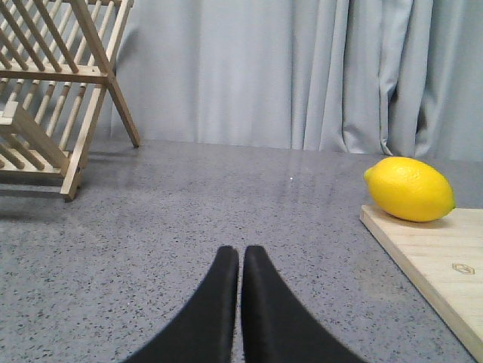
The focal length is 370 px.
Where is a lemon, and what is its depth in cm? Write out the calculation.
Pixel: (406, 187)
Opposite edges: (396, 216), (423, 162)
Span in pixels = √((423 − 396)² + (216 − 162)²) = 60 px
Physical span ≈ 6.3 cm
Depth = focal length × physical span ÷ span in pixels = 370 × 6.3 ÷ 60 = 38.9 cm
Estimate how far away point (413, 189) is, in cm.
37.5
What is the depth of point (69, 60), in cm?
50.2
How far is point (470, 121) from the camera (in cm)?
77.5
